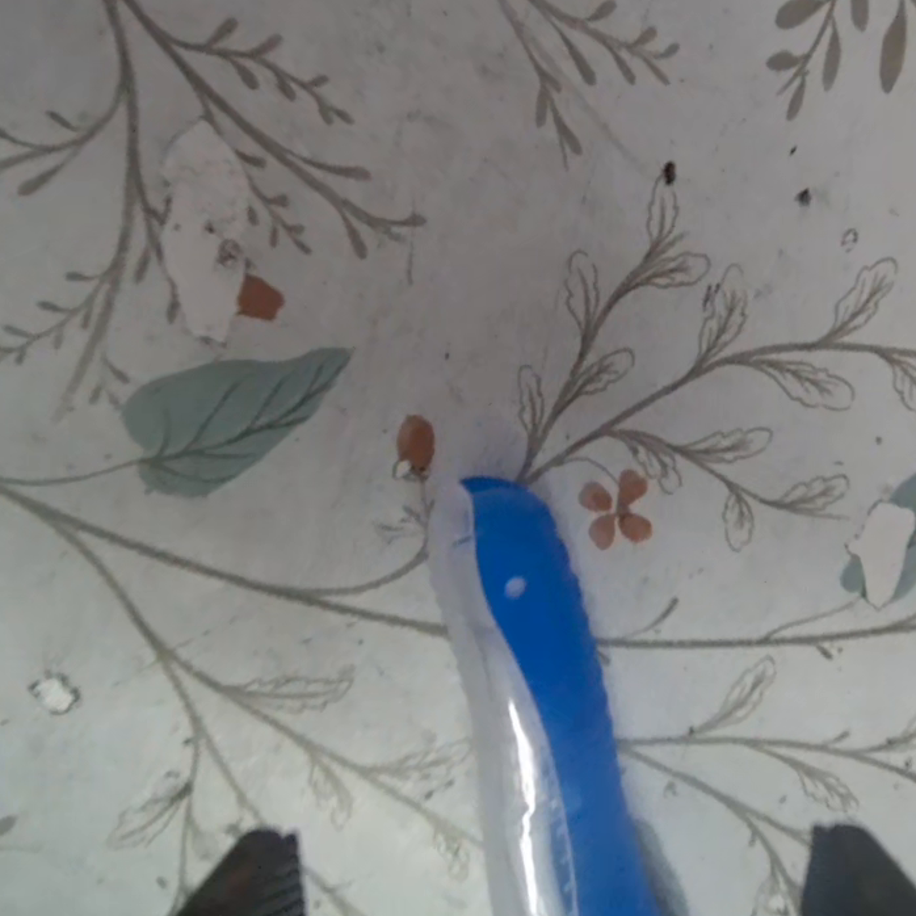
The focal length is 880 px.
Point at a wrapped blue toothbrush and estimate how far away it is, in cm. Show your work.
Location: (574, 780)
Endpoints: (486, 839), (628, 795)
Size in the image = √((628 - 486)² + (839 - 795)²) = 149 px
Actual size ≈ 2.4 cm
Depth = focal length × actual size / size in the image = 880 × 2.4 / 149 = 14.2 cm
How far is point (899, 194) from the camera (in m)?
0.14
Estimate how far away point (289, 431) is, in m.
0.13
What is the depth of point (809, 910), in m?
0.10
